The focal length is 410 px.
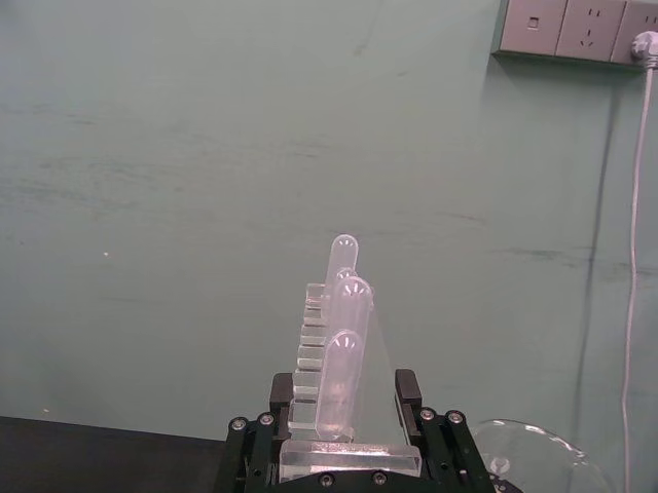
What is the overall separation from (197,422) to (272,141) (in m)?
0.60

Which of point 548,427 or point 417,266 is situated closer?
point 417,266

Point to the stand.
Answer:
[308,379]

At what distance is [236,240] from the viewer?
72.7 centimetres

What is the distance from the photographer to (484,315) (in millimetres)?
749

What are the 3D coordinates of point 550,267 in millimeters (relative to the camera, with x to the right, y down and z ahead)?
(396, 35, 714)

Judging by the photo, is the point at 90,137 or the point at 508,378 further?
the point at 508,378

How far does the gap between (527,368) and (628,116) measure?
47.8cm

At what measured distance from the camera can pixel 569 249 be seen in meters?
0.71

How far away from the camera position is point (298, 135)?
0.67 meters

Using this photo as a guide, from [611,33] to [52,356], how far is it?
3.705 ft

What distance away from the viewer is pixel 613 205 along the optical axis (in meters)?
0.69

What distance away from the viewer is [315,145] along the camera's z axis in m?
0.68

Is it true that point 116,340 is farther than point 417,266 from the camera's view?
Yes

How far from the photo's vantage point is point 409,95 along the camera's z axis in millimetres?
657

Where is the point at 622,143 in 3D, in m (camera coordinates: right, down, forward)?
(0.491, -0.174, 0.668)

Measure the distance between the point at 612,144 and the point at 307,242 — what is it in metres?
0.54

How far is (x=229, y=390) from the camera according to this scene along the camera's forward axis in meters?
0.82
